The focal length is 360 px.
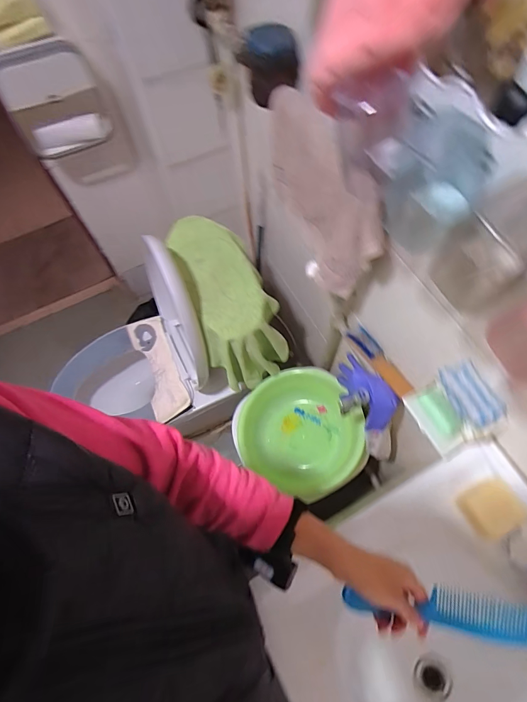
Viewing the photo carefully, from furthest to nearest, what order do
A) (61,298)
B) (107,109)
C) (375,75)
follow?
(61,298) > (107,109) > (375,75)

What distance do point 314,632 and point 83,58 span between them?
1251mm

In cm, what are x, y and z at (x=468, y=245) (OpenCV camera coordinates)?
(19.0, -9.7, 33.5)

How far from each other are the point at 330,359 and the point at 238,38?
30.24 inches

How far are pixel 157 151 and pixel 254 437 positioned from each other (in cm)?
89.8

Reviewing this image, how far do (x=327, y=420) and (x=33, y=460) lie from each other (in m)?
0.899

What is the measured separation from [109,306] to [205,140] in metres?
1.066

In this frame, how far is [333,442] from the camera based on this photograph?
101.4 cm

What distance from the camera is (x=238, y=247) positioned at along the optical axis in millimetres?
931

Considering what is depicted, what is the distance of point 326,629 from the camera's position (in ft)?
1.697

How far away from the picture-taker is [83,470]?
0.238m

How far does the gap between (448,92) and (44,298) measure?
2.069 m

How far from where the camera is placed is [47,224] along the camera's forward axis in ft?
6.739

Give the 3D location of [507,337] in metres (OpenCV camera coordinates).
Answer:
(0.212, -0.011, 0.308)

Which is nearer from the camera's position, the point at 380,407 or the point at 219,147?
the point at 380,407

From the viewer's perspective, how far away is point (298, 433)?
105.0 cm

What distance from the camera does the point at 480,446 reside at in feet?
1.934

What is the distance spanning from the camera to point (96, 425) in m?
0.337

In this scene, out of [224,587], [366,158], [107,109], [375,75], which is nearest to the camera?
[224,587]

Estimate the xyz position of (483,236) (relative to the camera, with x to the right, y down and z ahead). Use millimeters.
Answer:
(199, -102, 325)

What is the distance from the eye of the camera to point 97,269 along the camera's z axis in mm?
1871

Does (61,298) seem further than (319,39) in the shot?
Yes

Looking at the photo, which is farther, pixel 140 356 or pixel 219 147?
pixel 140 356
